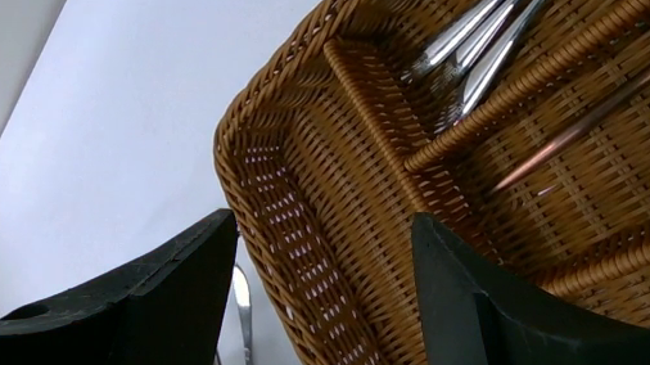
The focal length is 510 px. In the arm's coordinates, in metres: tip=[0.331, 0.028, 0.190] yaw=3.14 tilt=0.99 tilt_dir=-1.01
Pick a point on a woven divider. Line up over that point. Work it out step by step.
Woven divider: at (626, 225)
Where the gripper would land: (519, 172)
Offset right in the image: about 0.051 m
Offset up in the image: about -0.023 m
Image right, in the arm's axes = (cos(yaw), sin(yaw)) = (cos(3.14), sin(3.14)) = (-1.000, 0.002)
Image up, in the arm's axes = (-sin(yaw), cos(yaw)) = (-0.002, -1.000)
Move = offset right * image right + offset up * image up = 0.051 * (-1.000, 0.002) + (-0.023) * (-0.002, -1.000) = (-0.051, 0.023) m
Goal = tip + move = (0.331, 0.028) + (-0.051, 0.023) = (0.280, 0.051) m
Length of the move = sqrt((-0.051)^2 + 0.023^2) = 0.056 m
Already lined up (within 0.02 m)? 0.056 >= 0.02, so no
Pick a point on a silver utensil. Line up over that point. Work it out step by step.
Silver utensil: at (245, 328)
Where the gripper would land: (519, 172)
Offset right in the image: about -0.237 m
Offset up in the image: about -0.155 m
Image right, in the arm's axes = (cos(yaw), sin(yaw)) = (cos(3.14), sin(3.14)) = (-1.000, 0.002)
Image up, in the arm's axes = (-sin(yaw), cos(yaw)) = (-0.002, -1.000)
Move = offset right * image right + offset up * image up = -0.237 * (-1.000, 0.002) + (-0.155) * (-0.002, -1.000) = (0.237, 0.155) m
Goal = tip + move = (0.331, 0.028) + (0.237, 0.155) = (0.568, 0.183) m
Length of the move = sqrt(0.237^2 + 0.155^2) = 0.283 m
Already lined up (within 0.02 m)? 0.283 >= 0.02, so no
